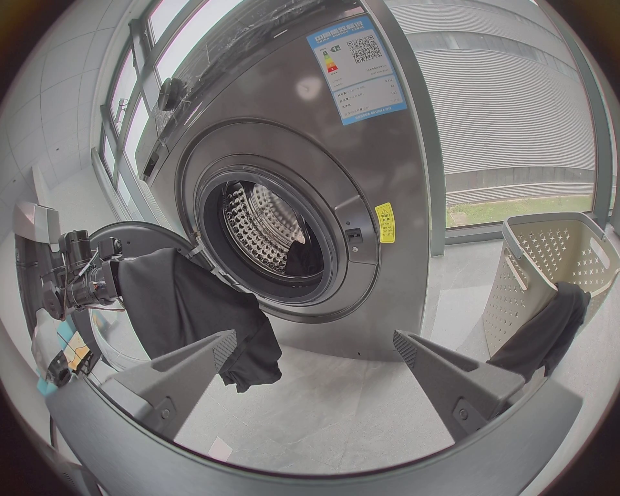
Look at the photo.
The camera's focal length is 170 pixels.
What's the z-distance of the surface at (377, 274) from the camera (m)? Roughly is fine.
~0.25 m.

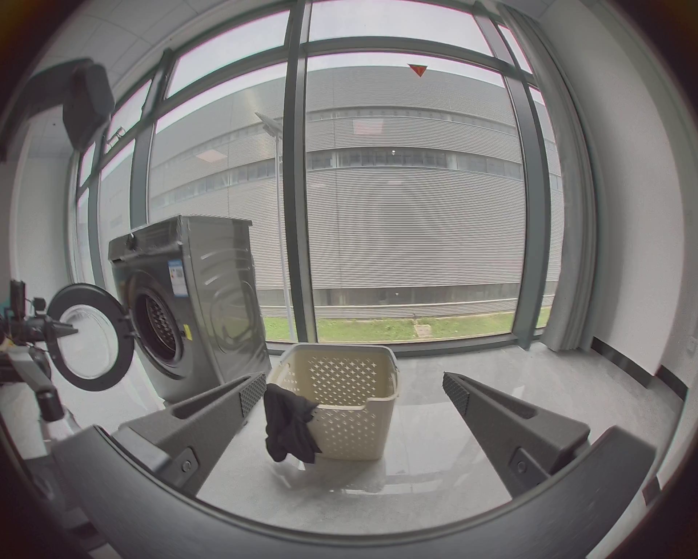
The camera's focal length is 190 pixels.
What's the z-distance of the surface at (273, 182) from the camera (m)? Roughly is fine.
~0.96 m.

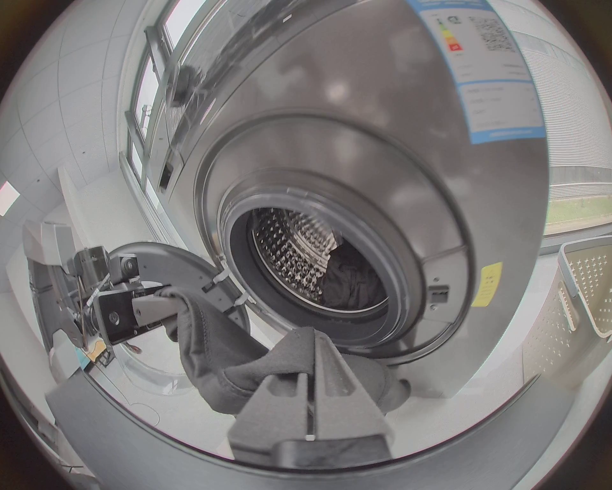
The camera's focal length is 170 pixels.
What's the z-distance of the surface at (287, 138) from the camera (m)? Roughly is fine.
~0.13 m.

